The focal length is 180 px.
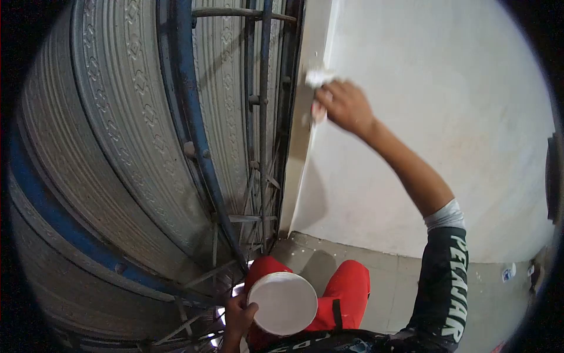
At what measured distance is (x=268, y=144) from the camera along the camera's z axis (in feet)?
1.748

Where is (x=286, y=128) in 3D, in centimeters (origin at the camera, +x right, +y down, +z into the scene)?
(0.4, -13.8, 48.8)

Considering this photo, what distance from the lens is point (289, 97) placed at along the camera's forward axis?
1.363ft

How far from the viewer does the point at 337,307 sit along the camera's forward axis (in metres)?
0.495

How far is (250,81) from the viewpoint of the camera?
27.4 cm

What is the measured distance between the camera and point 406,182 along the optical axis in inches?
10.78

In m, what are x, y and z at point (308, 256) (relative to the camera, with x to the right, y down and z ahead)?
(0.131, 0.435, 0.939)

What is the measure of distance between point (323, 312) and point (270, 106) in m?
0.681

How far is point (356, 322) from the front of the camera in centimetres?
44.1

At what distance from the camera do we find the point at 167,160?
20.0cm

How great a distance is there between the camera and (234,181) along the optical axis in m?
0.438

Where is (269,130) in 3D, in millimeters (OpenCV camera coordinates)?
(-45, -135, 500)

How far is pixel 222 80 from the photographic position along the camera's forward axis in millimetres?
255

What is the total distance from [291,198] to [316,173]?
0.476 ft
